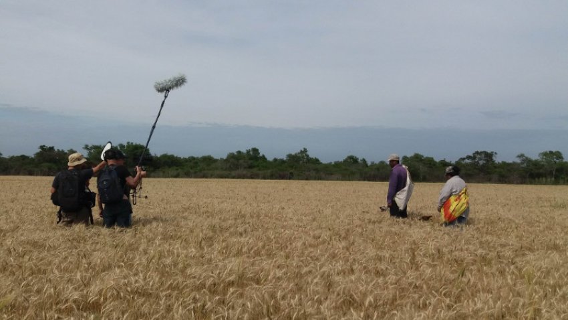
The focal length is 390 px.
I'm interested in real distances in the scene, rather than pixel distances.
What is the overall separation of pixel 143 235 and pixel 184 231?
0.88 m

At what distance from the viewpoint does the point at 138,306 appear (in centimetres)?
387

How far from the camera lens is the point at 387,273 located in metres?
5.38

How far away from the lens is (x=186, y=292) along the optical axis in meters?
4.35

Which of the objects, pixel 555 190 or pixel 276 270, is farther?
pixel 555 190

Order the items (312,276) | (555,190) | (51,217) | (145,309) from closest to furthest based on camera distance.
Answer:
(145,309) → (312,276) → (51,217) → (555,190)

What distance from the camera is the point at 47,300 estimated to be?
13.0 feet

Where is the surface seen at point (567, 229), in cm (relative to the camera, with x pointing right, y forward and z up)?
(757, 1032, -185)

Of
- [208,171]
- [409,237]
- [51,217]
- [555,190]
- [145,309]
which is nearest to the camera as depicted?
[145,309]

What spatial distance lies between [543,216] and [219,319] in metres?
13.8

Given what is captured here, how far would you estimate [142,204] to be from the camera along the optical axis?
50.2 feet

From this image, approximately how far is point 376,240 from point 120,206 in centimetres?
549

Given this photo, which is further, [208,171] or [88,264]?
[208,171]

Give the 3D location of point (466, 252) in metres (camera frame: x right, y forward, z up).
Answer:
(3.11, 6.59, -1.58)

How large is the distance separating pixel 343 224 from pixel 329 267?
464 cm

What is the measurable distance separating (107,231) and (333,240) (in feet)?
14.6

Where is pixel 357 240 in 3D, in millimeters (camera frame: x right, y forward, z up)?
(1457, 7699, -1590)

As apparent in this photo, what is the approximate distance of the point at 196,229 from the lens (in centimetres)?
824

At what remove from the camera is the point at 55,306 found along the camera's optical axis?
12.5 feet

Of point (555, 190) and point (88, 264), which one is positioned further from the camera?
point (555, 190)

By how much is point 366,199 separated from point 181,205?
10229 millimetres

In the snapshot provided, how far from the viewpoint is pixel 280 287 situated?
450 cm

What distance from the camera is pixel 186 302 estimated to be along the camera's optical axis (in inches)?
159
